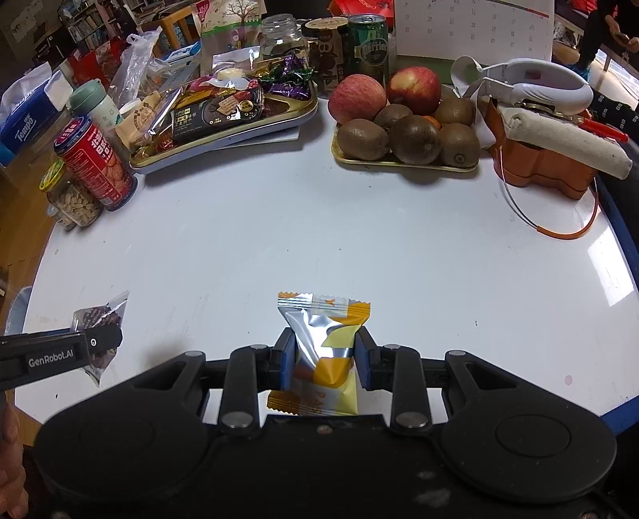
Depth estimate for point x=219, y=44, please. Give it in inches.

approximately 18.0 in

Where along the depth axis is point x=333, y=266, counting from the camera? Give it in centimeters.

approximately 30.1 cm

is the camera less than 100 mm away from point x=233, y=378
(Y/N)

Y

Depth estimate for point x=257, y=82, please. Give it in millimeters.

approximately 378 mm

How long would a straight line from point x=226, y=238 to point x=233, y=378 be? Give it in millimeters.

approximately 284 mm

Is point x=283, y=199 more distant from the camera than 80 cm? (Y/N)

N

